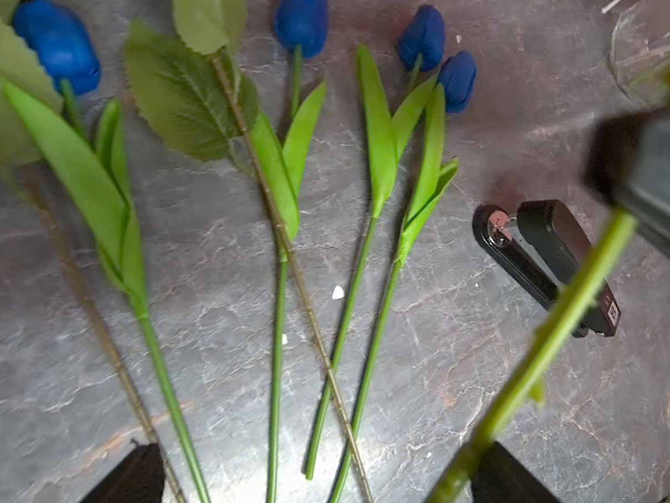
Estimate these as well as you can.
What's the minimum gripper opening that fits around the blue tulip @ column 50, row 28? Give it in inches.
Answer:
roughly 1.1 inches
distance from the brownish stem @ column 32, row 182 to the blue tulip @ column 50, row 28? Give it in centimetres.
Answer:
Estimated: 7.0 centimetres.
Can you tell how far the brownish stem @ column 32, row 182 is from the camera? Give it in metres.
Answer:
It's 0.193 metres away.
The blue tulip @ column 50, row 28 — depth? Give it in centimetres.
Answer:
Roughly 17.7 centimetres.
